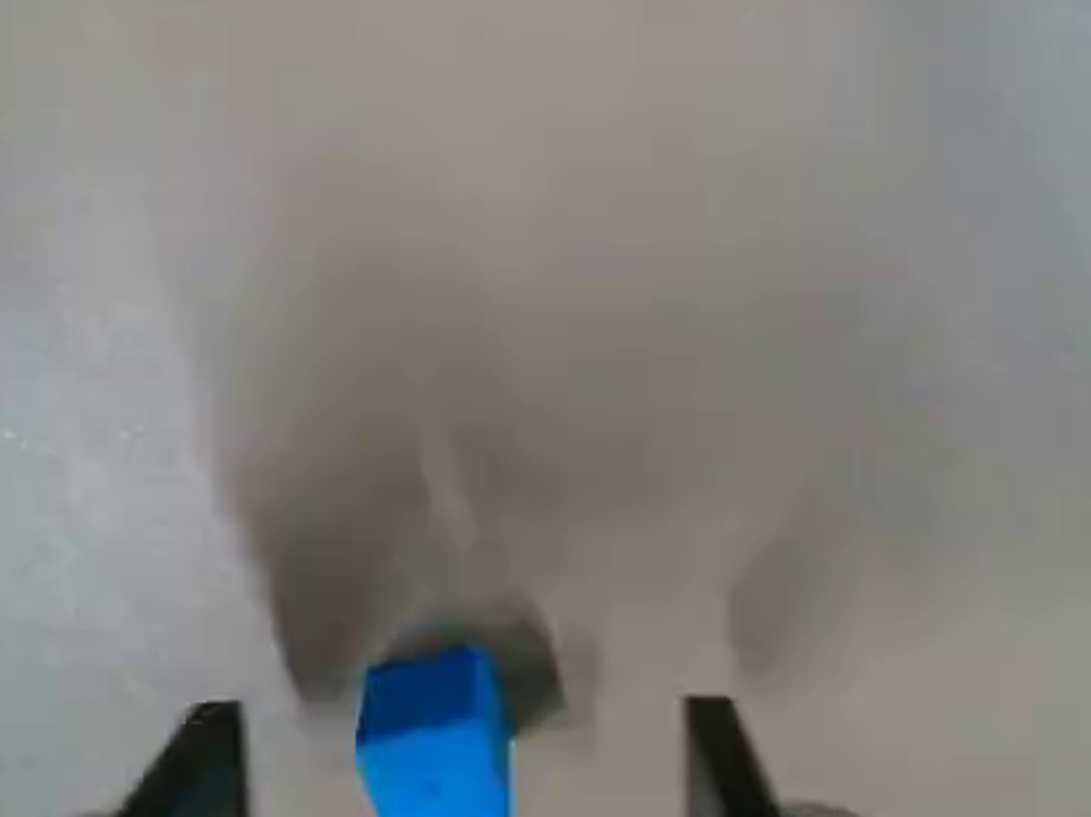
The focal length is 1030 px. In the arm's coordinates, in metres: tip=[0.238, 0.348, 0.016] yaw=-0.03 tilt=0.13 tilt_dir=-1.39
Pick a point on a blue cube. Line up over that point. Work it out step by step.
Blue cube: pixel (439, 741)
Where the gripper would land: (472, 727)
Error right in the image ≈ -0.004 m
Error up in the image ≈ 0.004 m
Image right, in the arm's axes = (cos(yaw), sin(yaw)) = (cos(-0.03), sin(-0.03)) = (1.000, -0.030)
Image up, in the arm's axes = (-sin(yaw), cos(yaw)) = (0.030, 1.000)
Move = error right * image right + error up * image up = -0.004 * (1.000, -0.030) + 0.004 * (0.030, 1.000) = (-0.004, 0.004) m
New position = tip + move = (0.238, 0.348) + (-0.004, 0.004) = (0.234, 0.352) m
Distance to move = sqrt((-0.004)^2 + 0.004^2) = 0.006 m
Lined up before moving (within 0.02 m)? 0.006 < 0.02, so yes
